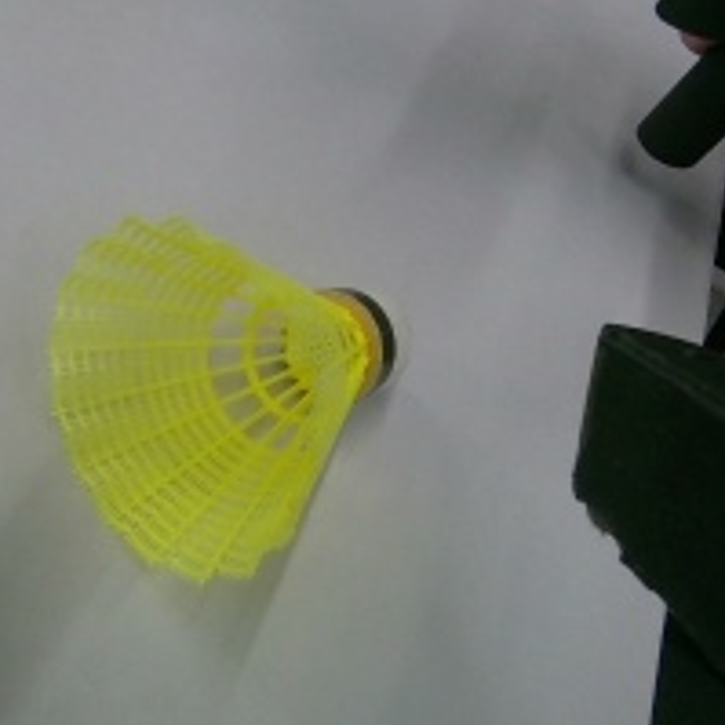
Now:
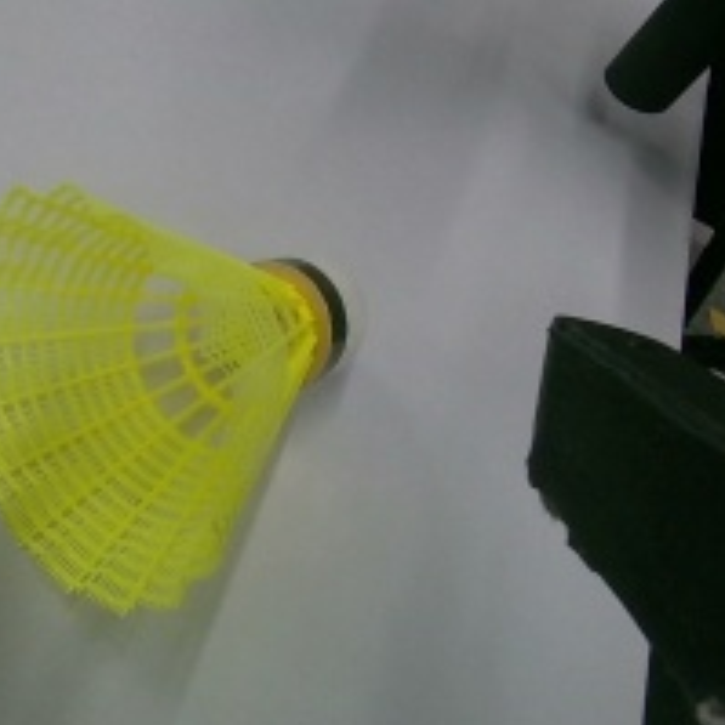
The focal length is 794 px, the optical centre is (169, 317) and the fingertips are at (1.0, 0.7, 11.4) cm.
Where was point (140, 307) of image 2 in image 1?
[215, 325]
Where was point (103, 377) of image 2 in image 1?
[181, 384]
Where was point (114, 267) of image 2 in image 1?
[198, 289]
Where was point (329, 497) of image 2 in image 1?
[374, 501]
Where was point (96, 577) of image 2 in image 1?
[175, 553]
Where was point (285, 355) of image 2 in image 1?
[344, 371]
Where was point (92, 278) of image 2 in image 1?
[178, 297]
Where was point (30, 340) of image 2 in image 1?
[121, 348]
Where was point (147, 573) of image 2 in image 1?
[221, 551]
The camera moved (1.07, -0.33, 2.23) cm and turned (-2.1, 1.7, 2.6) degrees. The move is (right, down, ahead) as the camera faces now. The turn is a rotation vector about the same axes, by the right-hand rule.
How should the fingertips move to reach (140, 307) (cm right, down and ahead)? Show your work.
Match in image 1: (215, 325)
Lens distortion: small
With the camera's turn undone = (215, 325) rotated by (2.1, -1.7, -2.6) degrees = (191, 294)
Parallax in x = 191 - 140 = 51 px
Pixels from centre = 191 - 169 = 22 px
Depth = (focal length · move right - pixels from centre · move ahead) / parallax = (794 · 1.07 - 22 · 2.23) / 51 = (849.58 - 49.06) / 51 = 800.52 / 51 = 15.7 cm
Right of the camera = (x - centre x) · depth / focal length = (140 - 169) · 15.7 / 794 = -0.6 cm
Down from the camera = (y - centre y) · depth / focal length = (307 - 317) · 15.7 / 794 = -0.2 cm
Offset = (right, down, depth) - fingertips = (-0.6, -0.2, 15.7) - (1.0, 0.7, 11.4) = (-1.6, -0.9, 4.3) cm
Between the fingers? no
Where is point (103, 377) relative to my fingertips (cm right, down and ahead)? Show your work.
Match in image 1: (181, 384)
Lens distortion: small
With the camera's turn undone = (181, 384) rotated by (2.1, -1.7, -2.6) degrees = (160, 355)
Parallax in x = 160 - 103 = 57 px
Pixels from centre = 160 - 169 = -9 px
Depth = (focal length · move right - pixels from centre · move ahead) / parallax = (794 · 1.07 - (-9) · 2.23) / 57 = (849.58 - (-20.07)) / 57 = 869.65 / 57 = 15.3 cm
Right of the camera = (x - centre x) · depth / focal length = (103 - 169) · 15.3 / 794 = -1.3 cm
Down from the camera = (y - centre y) · depth / focal length = (377 - 317) · 15.3 / 794 = 1.2 cm
Offset = (right, down, depth) - fingertips = (-1.3, 1.2, 15.3) - (1.0, 0.7, 11.4) = (-2.3, 0.5, 3.9) cm
Between the fingers? no
